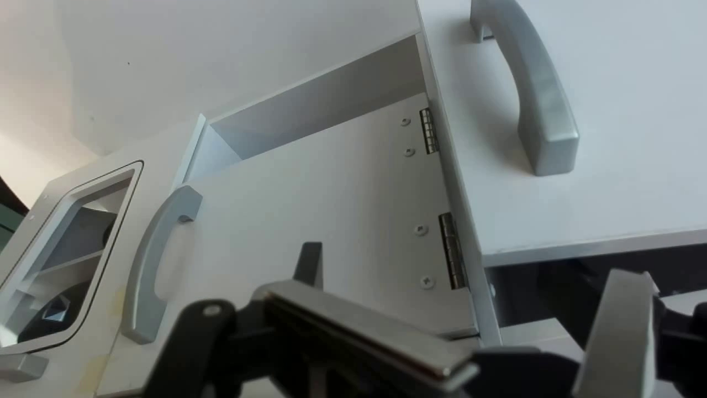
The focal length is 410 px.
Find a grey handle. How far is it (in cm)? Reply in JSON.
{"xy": [143, 307], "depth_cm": 26.2}
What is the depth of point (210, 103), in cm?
50.2
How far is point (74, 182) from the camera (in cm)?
47.7
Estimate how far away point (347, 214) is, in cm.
25.2
